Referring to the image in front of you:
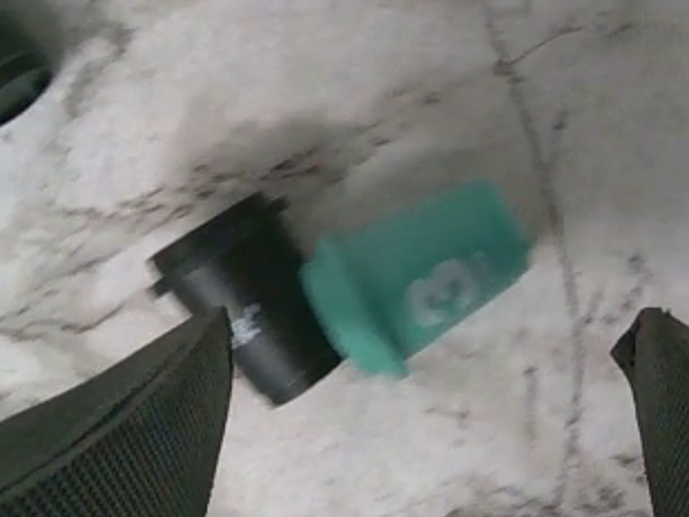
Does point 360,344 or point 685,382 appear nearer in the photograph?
point 685,382

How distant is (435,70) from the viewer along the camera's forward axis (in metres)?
0.209

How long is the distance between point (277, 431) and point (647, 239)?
0.333 feet

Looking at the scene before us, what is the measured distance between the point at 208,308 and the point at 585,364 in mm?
87

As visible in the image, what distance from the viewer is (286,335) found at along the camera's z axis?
0.193m

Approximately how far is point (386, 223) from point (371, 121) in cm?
3.6

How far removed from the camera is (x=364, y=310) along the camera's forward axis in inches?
7.09

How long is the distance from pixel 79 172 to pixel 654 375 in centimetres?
15.9

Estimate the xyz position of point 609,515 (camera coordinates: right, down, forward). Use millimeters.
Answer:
(62, 60, 201)

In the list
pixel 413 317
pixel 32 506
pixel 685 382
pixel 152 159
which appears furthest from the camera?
pixel 152 159

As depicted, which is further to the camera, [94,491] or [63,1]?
[63,1]

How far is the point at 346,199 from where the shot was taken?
216 mm

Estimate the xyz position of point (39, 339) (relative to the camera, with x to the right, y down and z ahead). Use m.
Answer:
(-0.079, 0.021, 0.238)

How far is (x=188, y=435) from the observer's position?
0.425 ft

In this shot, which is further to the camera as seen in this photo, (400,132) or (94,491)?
(400,132)

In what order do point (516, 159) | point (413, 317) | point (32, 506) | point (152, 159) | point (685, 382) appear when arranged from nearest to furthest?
1. point (32, 506)
2. point (685, 382)
3. point (413, 317)
4. point (516, 159)
5. point (152, 159)

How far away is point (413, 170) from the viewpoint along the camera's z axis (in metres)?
0.211

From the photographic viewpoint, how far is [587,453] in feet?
0.663

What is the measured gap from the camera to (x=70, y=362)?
236mm

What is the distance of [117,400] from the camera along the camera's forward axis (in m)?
0.107

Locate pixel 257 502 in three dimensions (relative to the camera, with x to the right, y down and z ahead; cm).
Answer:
(-2.1, 6.1, 22.4)

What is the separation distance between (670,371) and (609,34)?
0.337 feet

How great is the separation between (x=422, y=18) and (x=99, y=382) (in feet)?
0.426
